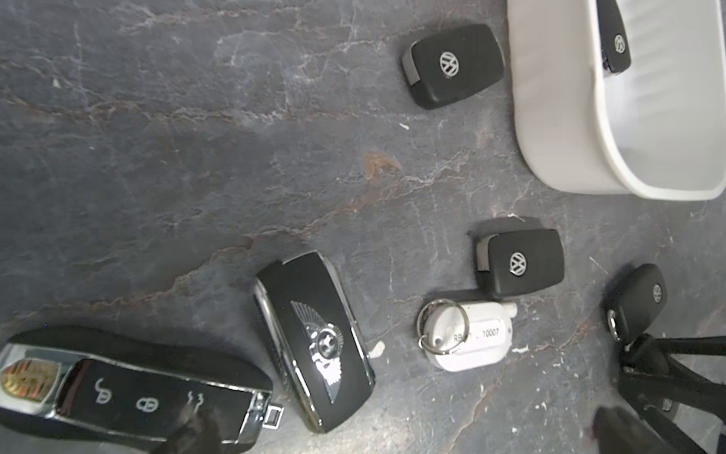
The camera sees the single white tag @ (464,338) at a depth of 19 centimeters.
The camera sees the surface at (134,129) at a depth of 15 centimeters.
The camera sees the surface at (423,401) at a depth of 20 centimeters.
The camera sees the surface at (138,111) at a depth of 15 centimeters.
The camera sees the surface at (83,411) at a depth of 13 centimeters.
